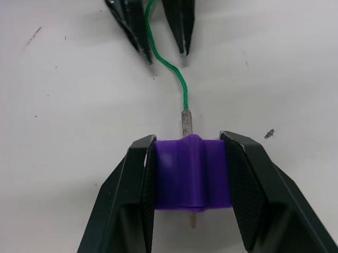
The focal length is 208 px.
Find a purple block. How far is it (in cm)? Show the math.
Pixel: (191, 172)
Edges: (193, 134), (193, 212)
Apparent size = 212 - 134 = 78 px
Physical size ≈ 3.0 cm
Distance = focal length · physical size / apparent size = 208 · 3.0 / 78 = 8.0 cm
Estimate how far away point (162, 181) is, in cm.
8.4
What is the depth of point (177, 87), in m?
0.12
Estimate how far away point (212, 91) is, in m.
0.11
